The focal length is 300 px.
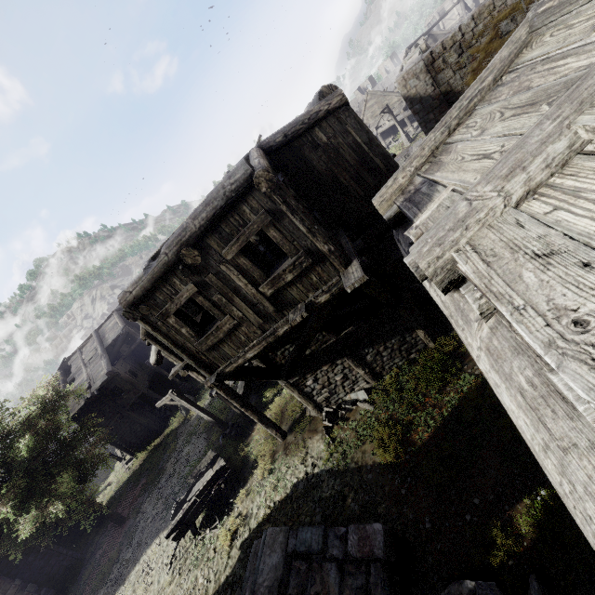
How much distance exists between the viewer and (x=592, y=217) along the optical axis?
1.31 m

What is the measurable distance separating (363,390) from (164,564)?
1152cm

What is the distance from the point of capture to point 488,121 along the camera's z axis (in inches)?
107

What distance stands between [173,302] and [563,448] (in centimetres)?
701

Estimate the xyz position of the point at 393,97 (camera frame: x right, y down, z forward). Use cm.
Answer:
(1120, -2332, 3462)

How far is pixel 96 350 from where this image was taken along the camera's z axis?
25.9 meters

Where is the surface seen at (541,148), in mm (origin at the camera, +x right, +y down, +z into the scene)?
(1368, -837, 1668)

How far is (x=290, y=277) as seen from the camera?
21.5 ft

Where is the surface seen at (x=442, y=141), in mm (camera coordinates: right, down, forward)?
(1719, -1851, 3537)

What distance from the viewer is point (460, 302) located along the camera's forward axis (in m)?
2.04

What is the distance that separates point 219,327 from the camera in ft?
23.7

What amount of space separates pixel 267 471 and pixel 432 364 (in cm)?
766

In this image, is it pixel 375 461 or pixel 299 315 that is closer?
pixel 299 315

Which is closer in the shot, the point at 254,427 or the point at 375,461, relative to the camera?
the point at 375,461

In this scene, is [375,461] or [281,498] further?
[281,498]

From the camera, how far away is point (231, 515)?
11594mm

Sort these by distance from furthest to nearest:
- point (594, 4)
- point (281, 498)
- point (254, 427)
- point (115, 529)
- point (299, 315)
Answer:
1. point (115, 529)
2. point (254, 427)
3. point (281, 498)
4. point (299, 315)
5. point (594, 4)

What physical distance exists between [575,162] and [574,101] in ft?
1.11

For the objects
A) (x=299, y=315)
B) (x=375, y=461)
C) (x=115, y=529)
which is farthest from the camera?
(x=115, y=529)

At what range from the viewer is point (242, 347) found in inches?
297

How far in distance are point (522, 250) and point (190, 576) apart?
1493cm

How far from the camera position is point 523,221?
160 cm

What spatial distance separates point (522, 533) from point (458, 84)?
51.5 feet
